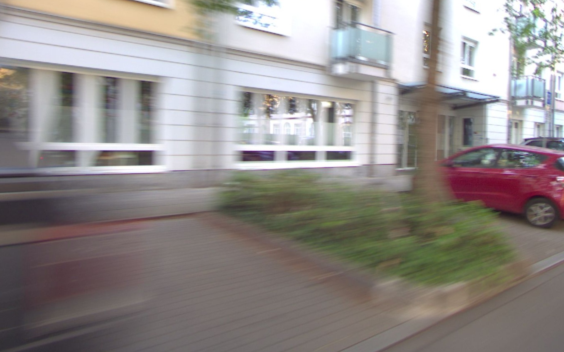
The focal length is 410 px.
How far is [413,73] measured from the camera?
14.3 metres

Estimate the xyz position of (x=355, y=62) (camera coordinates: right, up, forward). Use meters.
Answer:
(2.02, 3.01, 11.13)

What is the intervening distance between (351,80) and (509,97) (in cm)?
1088

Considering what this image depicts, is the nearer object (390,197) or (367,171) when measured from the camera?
(390,197)

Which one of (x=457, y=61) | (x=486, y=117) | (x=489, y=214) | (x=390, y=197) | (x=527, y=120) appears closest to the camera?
(x=390, y=197)

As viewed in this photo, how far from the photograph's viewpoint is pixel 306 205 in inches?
255

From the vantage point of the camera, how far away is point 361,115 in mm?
12785

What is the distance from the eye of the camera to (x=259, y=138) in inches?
419

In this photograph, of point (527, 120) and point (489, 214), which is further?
point (527, 120)

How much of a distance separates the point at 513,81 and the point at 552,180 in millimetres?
13606

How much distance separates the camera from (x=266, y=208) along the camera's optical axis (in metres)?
6.61

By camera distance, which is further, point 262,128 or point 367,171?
point 367,171

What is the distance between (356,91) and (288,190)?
7277 mm

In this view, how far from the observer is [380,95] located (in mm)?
13265

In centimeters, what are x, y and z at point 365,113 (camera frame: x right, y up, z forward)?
(264, 189, 1285)

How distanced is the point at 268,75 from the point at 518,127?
16.0 metres

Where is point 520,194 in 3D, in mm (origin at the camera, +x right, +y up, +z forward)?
(4654, -351, 7987)

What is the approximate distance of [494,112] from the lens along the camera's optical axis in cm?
1827

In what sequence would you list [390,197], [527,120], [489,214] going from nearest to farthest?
[390,197], [489,214], [527,120]

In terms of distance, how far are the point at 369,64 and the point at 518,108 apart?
12.3m

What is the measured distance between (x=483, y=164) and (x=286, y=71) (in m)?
5.38

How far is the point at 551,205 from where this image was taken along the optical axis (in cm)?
759

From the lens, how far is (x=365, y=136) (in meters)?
12.9
